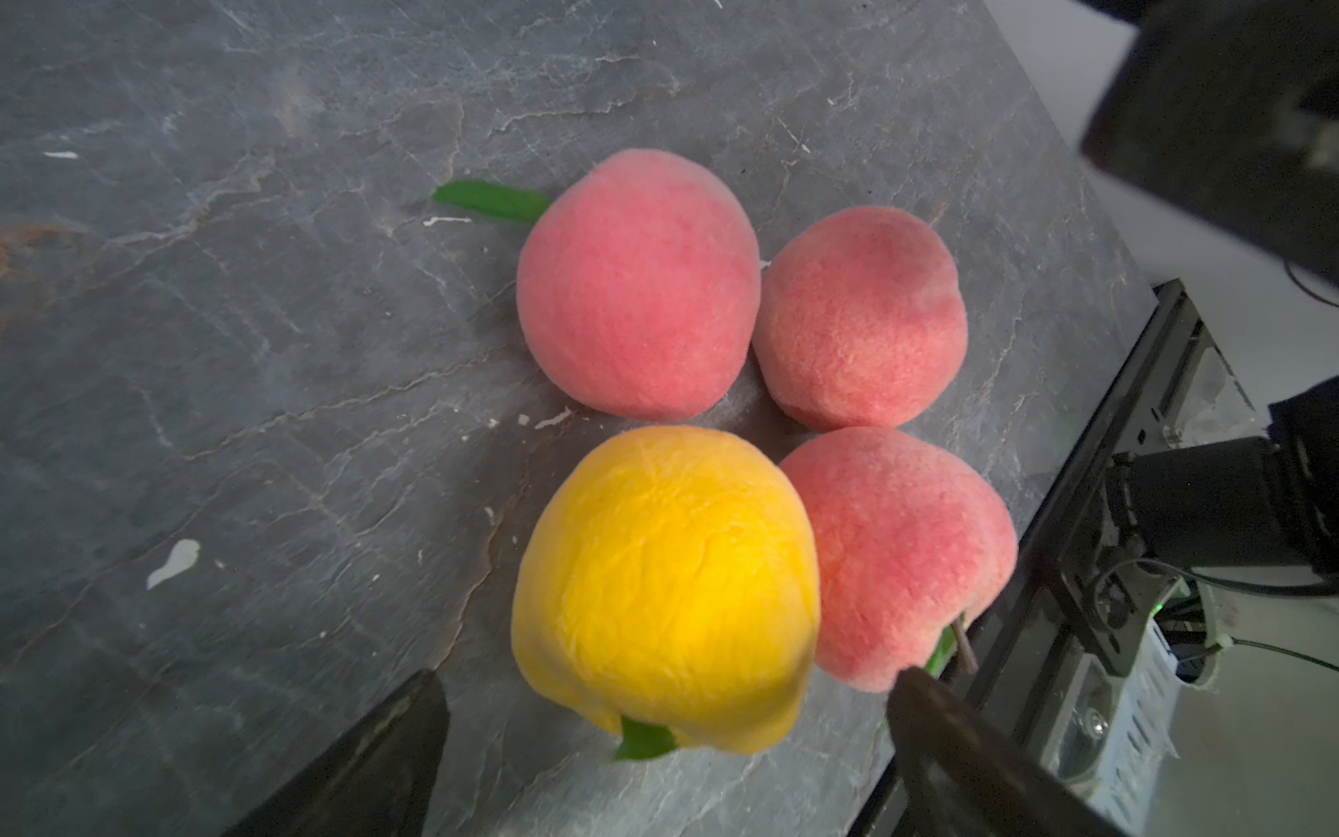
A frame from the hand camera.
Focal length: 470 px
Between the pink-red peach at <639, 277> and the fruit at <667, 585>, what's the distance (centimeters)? 6.7 cm
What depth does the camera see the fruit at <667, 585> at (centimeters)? 8.6 cm
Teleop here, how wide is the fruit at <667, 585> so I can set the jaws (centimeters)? 6.4 cm
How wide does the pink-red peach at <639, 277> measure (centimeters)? 6.6 cm
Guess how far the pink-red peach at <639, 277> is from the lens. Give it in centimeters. 11.2 cm
